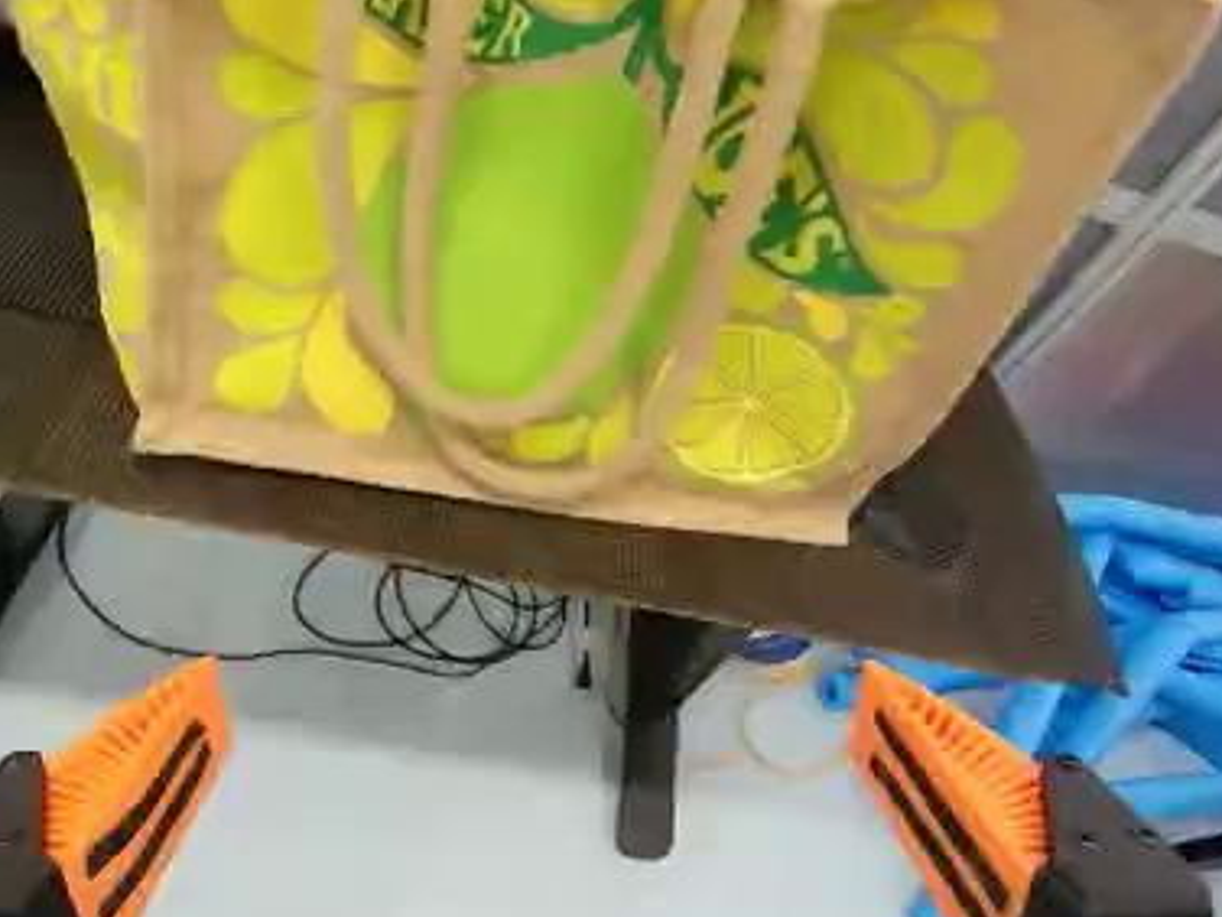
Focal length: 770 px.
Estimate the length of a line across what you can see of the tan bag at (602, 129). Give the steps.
Physical size: about 44.6 cm
Opposite edges: (52, 104), (1123, 153)
Size in pixels = sqrt((1123 - 52)^2 + (153 - 104)^2) = 1072 px
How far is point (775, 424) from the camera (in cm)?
43.8
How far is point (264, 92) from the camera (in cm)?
34.4
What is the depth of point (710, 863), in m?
0.971
